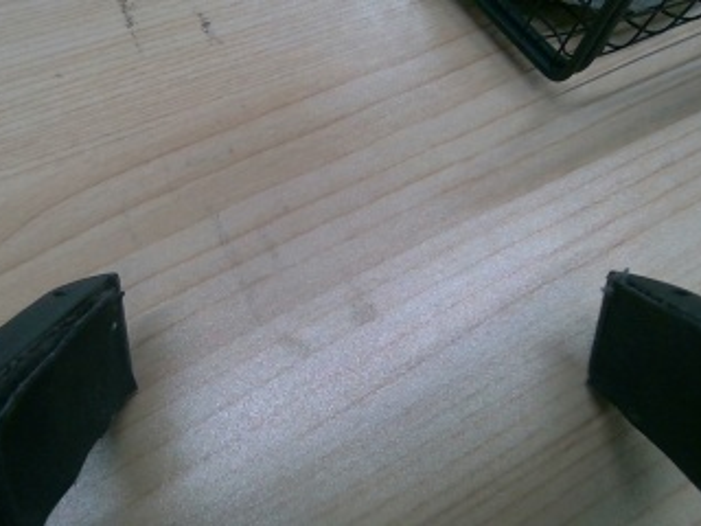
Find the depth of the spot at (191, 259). 0.105 m
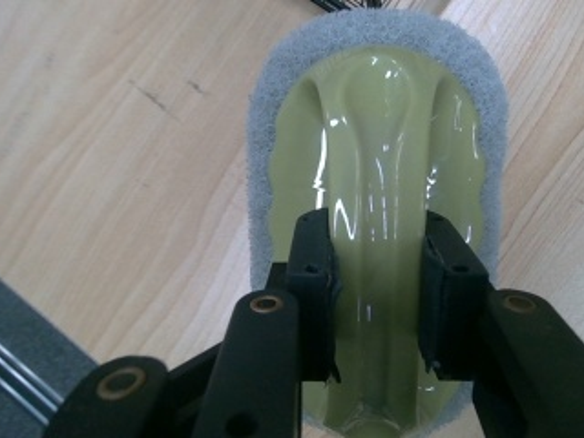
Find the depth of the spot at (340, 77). 0.088 m
